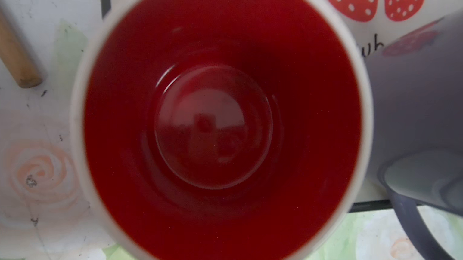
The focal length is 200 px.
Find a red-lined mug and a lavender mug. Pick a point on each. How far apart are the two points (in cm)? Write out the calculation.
Red-lined mug: at (223, 102), depth ≈ 12.6 cm
Lavender mug: at (445, 76), depth ≈ 7.0 cm
Offset in the image plane ≈ 7.7 cm
Depth offset = 12.6 - 7.0 = 5.6 cm
Total distance = √(offset in the image plane² + depth offset²) = √(7.7² + 5.6²) = 9.5 cm
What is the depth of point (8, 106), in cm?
12.6
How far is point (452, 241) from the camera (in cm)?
16.8
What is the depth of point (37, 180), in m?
0.130
